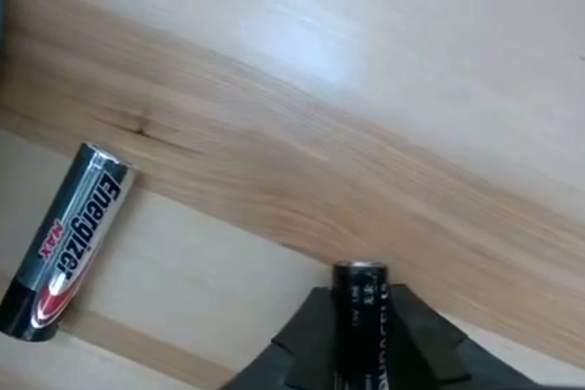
Compute the real length of the silver battery at pixel 66,242. (Unit: inches)

1.9 inches.

How much jaw opening does the silver battery at pixel 66,242 require in inches?

0.5 inches.

Checking: how far is the silver battery at pixel 66,242 from the black-and-copper battery at pixel 360,351 in inches?

2.8 inches.

If I'm looking through this camera, how far away is the black-and-copper battery at pixel 360,351 in inches?

3.7 inches.

How much distance separates the camera from the silver battery at pixel 66,242 in inches?

3.7 inches.

